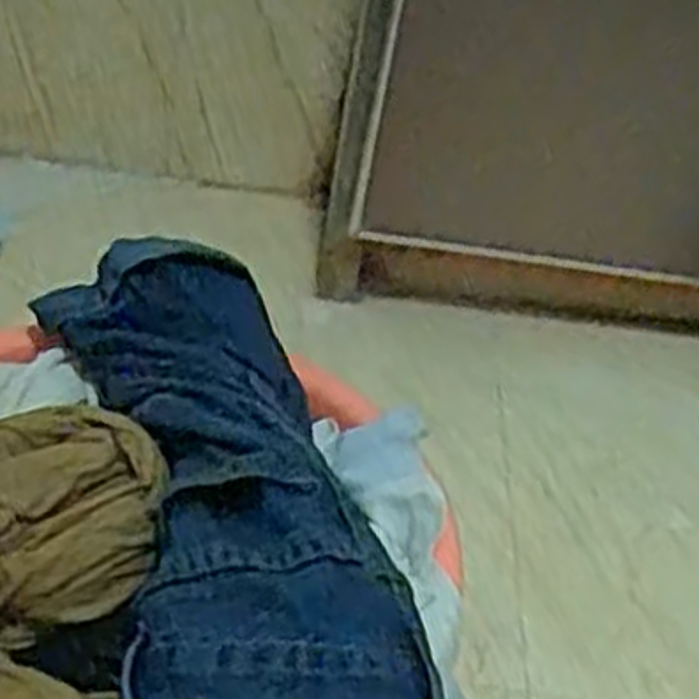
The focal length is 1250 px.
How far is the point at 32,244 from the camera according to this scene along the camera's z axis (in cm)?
106.6

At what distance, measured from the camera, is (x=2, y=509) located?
0.519 meters

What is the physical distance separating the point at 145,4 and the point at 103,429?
0.653 meters

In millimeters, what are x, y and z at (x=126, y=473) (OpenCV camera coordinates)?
(-101, 56, 555)

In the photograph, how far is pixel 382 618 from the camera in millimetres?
525

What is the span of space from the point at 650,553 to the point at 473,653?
18.5cm

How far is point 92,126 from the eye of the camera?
1.158 meters

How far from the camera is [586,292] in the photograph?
40.45 inches

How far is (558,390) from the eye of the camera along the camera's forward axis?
3.230ft

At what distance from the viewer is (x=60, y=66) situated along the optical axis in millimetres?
1147

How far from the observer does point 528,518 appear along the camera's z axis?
86.7cm

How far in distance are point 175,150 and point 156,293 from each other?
483 millimetres

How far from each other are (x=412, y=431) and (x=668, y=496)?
0.944 feet

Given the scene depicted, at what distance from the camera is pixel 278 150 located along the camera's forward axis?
1.146 meters

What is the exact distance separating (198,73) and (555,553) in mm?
555

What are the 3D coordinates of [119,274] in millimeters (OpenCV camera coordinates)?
(-132, -43, 707)

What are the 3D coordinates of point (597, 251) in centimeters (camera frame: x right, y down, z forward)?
(19.1, -7.6, 101.3)
